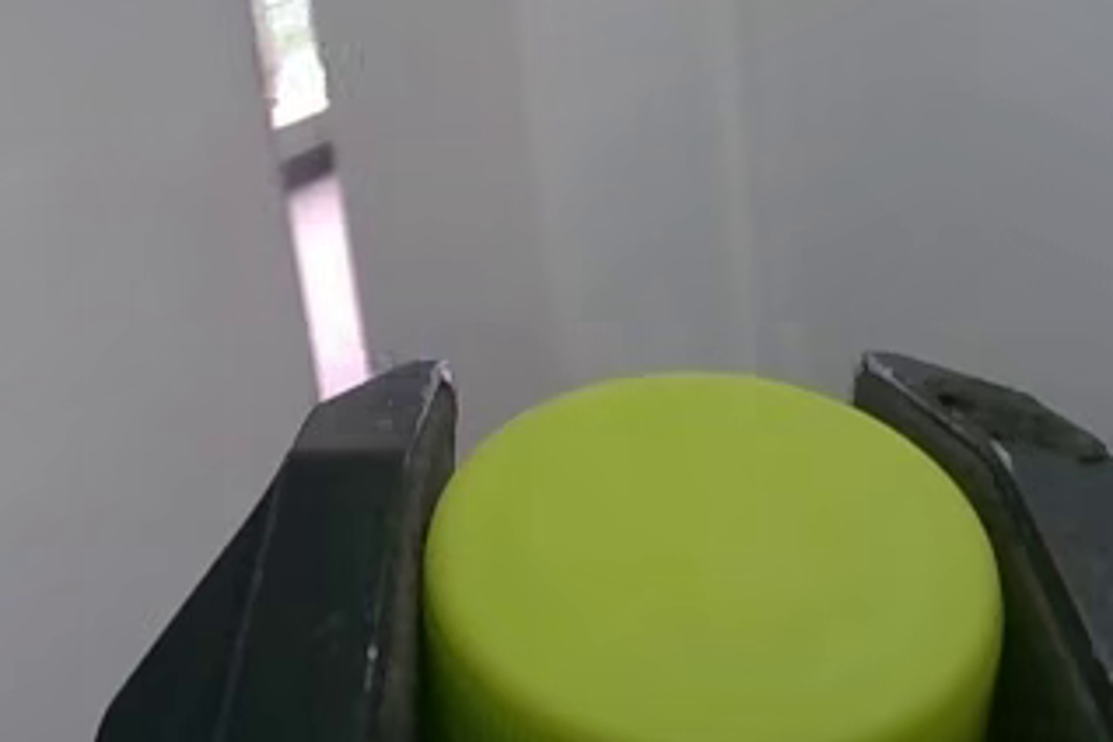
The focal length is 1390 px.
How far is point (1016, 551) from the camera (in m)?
0.07
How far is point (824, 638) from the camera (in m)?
0.07
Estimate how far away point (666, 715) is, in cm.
6.5
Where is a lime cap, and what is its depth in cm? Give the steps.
Pixel: (708, 617)
Edges: (428, 696), (988, 696)
Size in the image = 988 - 428 = 560 px
Physical size ~ 2.8 cm
Depth = focal length * physical size / size in the image = 1390 * 2.8 / 560 = 6.9 cm
